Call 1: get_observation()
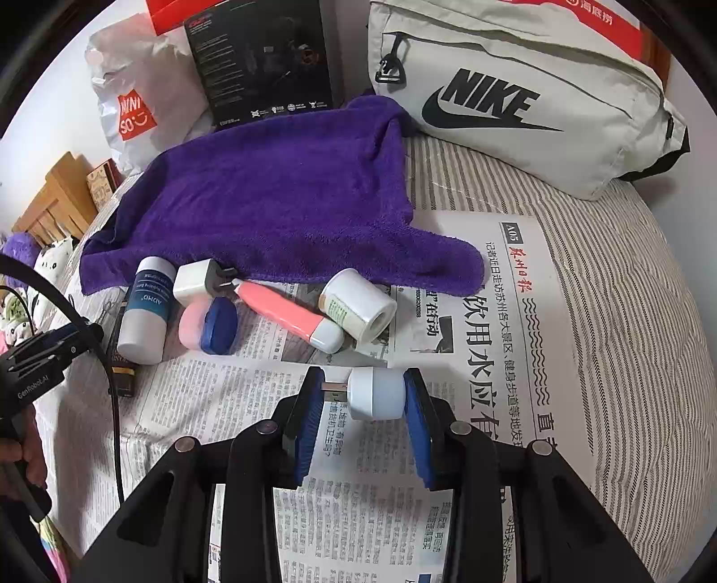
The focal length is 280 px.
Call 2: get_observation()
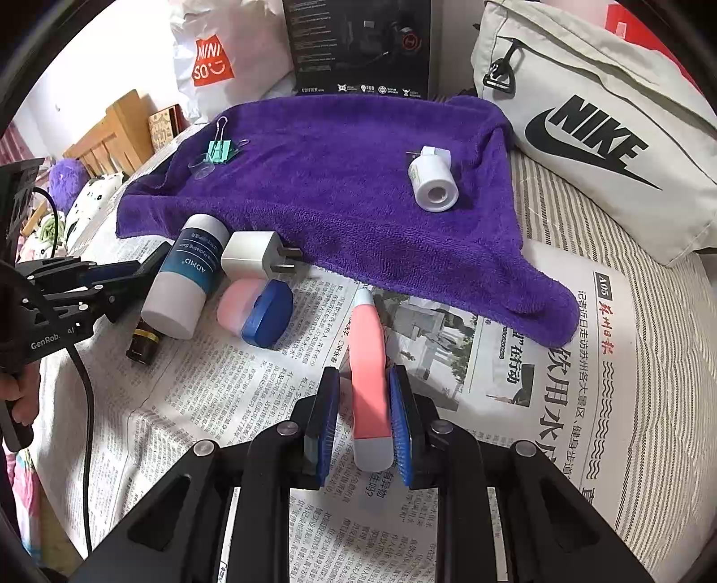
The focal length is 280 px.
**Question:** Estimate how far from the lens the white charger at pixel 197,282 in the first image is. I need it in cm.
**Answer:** 15.4cm

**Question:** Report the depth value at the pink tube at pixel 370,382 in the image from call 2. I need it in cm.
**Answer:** 11.1cm

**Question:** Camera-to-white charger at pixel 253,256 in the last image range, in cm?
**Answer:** 13.9cm

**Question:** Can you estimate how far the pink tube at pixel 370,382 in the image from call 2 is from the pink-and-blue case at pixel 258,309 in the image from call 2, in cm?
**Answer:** 6.4cm

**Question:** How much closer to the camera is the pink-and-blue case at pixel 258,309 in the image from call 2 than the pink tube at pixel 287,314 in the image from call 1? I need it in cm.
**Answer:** 2.5cm

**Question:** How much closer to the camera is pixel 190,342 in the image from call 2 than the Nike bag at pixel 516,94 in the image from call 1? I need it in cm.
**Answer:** 2.9cm

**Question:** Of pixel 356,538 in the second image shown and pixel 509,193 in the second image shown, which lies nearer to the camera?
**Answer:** pixel 356,538 in the second image shown

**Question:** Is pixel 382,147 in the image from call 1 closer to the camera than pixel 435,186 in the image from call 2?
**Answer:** no

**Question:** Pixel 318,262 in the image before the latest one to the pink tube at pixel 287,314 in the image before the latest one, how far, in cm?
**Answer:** 3.5cm

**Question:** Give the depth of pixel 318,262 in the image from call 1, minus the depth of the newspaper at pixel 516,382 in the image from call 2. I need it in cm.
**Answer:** 4.1cm

